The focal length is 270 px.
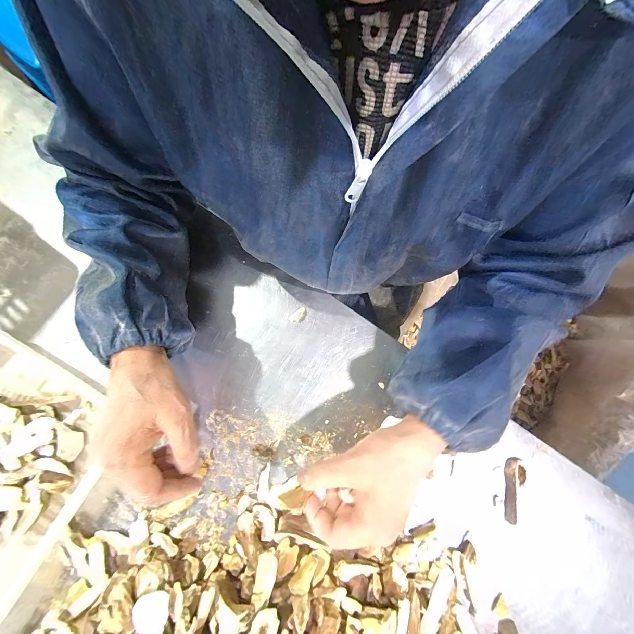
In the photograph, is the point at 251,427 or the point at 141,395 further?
the point at 251,427

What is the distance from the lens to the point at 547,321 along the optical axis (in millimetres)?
224

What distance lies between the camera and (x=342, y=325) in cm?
33.8

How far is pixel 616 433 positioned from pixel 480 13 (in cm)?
61.5

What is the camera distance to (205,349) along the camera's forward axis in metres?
0.323

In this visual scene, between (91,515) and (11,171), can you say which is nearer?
(91,515)

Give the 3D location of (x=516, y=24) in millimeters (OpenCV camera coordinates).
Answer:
(86, -126, 114)

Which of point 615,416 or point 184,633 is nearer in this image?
point 184,633

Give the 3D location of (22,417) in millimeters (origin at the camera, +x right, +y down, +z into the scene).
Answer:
(-308, 105, 279)

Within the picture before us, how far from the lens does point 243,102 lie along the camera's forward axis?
168 millimetres

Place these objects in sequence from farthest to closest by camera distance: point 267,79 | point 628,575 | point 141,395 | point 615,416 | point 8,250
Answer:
point 615,416
point 8,250
point 628,575
point 141,395
point 267,79

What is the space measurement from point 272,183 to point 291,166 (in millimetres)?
20

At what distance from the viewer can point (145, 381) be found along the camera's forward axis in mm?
210

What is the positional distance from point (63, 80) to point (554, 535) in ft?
1.958

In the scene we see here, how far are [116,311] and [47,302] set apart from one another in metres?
0.214

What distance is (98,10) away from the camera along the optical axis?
133 millimetres

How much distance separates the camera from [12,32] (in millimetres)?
688

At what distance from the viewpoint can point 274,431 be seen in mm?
306

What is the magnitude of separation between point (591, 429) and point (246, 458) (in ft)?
1.910

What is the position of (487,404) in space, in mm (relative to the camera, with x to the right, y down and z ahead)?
(129, 66, 202)

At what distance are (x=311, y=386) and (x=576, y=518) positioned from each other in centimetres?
31.6

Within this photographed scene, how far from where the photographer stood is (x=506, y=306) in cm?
23.5

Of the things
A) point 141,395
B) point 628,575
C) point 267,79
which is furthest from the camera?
point 628,575
